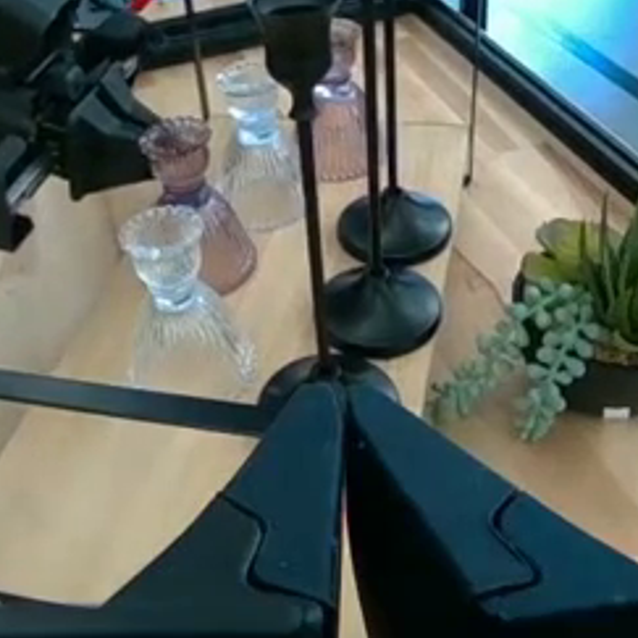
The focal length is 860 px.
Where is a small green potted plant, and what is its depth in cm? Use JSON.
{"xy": [636, 295], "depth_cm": 39.3}
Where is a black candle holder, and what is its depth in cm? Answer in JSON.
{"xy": [292, 6], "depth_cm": 35.3}
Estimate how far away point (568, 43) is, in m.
2.641
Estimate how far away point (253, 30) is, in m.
0.855
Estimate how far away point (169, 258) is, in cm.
38.0
